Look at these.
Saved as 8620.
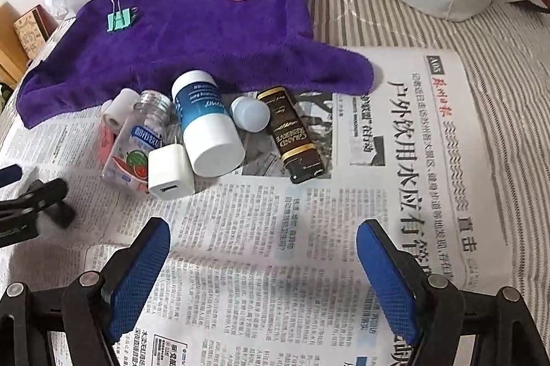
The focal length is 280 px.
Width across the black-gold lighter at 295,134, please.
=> 2.2 centimeters
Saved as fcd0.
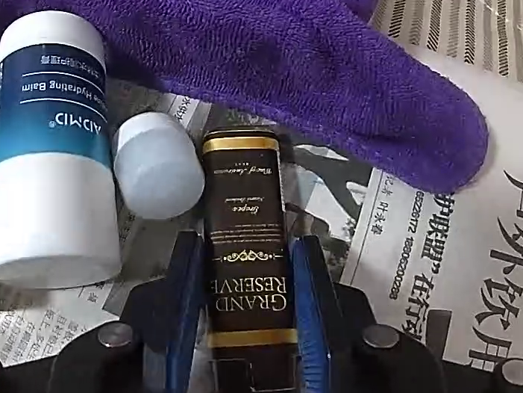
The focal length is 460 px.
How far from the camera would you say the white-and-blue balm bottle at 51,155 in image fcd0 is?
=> 10.4 centimeters
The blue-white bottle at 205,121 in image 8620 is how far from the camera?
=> 17.7 centimeters
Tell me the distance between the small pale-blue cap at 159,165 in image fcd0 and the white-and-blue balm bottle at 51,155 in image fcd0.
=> 2.7 centimeters
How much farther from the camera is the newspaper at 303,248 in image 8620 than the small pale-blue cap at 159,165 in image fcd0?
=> 4.1 centimeters
